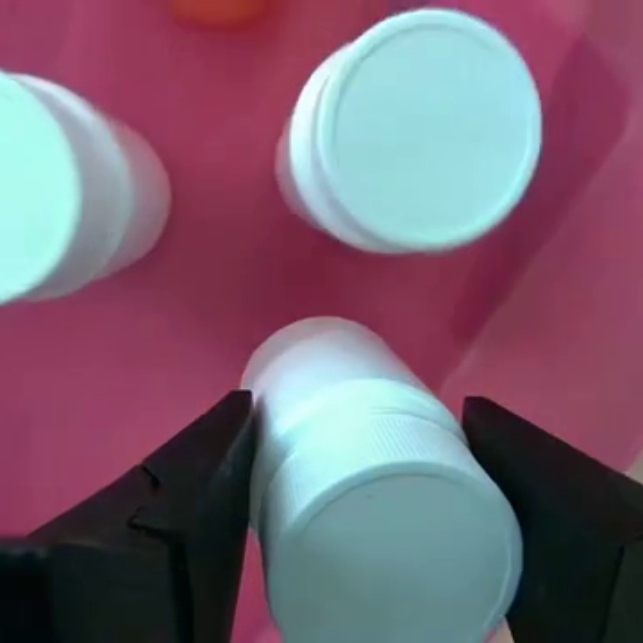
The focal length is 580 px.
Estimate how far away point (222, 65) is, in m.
0.150
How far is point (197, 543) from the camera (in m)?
0.068
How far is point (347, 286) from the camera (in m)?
0.165
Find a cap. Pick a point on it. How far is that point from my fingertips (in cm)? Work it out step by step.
Where the fingertips would meet: at (368, 428), depth: about 11.0 cm
Cap: at (427, 145), depth: about 8.8 cm
Ahead = object depth - fingertip depth = 8.8 - 11.0 = -2.2 cm
Right of the fingertips: about 0.7 cm
Down from the fingertips: about -4.7 cm
Straight-line distance = sqrt(ahead^2 + right^2 + down^2) = sqrt((-2.2)^2 + 0.7^2 + (-4.7)^2) = 5.2 cm
